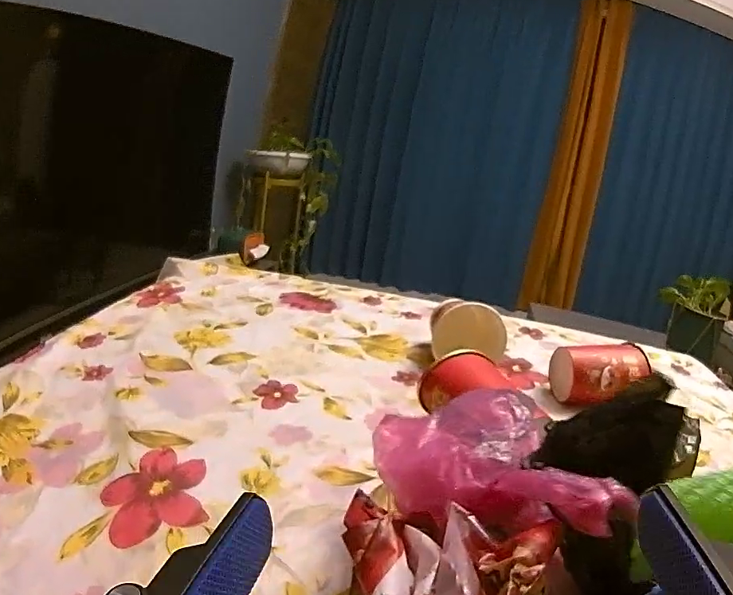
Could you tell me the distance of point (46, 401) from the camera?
0.316 meters

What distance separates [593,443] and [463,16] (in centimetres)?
343.1

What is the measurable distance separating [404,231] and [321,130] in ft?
3.097

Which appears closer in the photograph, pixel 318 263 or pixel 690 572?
pixel 690 572

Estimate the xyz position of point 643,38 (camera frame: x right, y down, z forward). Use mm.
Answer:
(1782, -1899, 2627)

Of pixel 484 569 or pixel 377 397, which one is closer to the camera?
pixel 484 569

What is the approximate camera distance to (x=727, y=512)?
0.129 m

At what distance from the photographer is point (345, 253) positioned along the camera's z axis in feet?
11.368

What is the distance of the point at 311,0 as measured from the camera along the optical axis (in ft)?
8.887

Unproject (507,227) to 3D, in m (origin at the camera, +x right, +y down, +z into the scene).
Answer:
(0.940, -0.490, 3.174)

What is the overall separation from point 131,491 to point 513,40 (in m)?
3.402

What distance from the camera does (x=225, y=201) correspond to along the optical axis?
7.637 ft

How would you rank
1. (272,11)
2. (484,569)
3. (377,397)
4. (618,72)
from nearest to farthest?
(484,569), (377,397), (272,11), (618,72)

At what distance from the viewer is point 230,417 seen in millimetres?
335

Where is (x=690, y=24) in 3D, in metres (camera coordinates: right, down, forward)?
(2.134, -2.085, 2.488)

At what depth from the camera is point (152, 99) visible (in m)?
1.375

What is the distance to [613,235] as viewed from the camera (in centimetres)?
299.7

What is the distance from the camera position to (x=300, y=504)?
255 millimetres

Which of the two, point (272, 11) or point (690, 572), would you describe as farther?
point (272, 11)

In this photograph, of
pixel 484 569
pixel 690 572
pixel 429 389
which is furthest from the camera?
pixel 429 389

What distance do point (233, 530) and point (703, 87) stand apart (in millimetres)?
3743

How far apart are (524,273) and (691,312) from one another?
6.565ft

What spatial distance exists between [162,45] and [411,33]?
2186 millimetres
